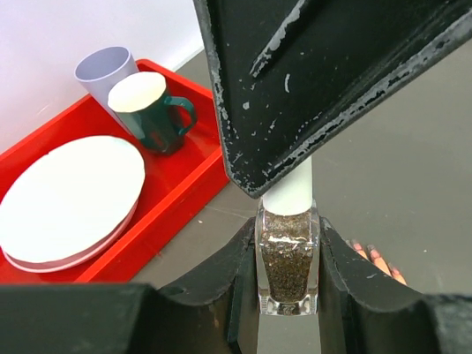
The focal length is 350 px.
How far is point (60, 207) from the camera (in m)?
0.492
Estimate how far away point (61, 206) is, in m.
0.492
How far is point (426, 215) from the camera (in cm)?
43.7
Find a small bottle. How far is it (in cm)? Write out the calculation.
Position in the image: (287, 224)
Edges: (255, 236), (318, 236)
Size in the image = 318 − 255 = 63 px
Physical size ≈ 2.1 cm
Distance = focal length × physical size ÷ size in the image = 350 × 2.1 ÷ 63 = 11.7 cm
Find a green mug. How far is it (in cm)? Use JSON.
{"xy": [139, 101], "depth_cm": 46.9}
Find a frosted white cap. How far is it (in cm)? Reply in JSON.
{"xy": [288, 198], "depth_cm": 11.0}
